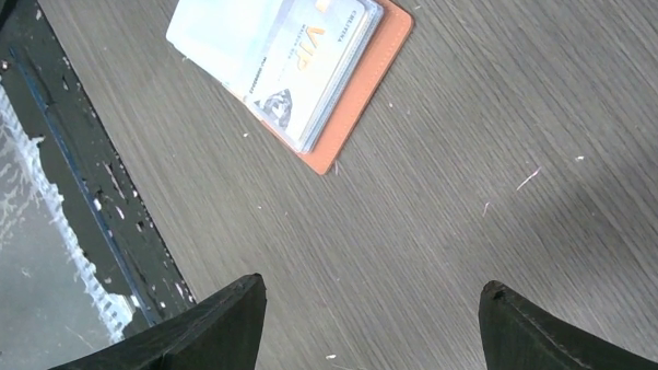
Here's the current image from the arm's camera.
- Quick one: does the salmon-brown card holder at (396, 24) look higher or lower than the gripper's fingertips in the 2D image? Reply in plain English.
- The salmon-brown card holder at (396, 24) is higher in the 2D image.
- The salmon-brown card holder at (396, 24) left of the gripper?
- No
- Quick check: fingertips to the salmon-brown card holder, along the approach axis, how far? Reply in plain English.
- Counting only the direction the gripper points, the salmon-brown card holder is ahead of the jaw tips by 0.163 m.
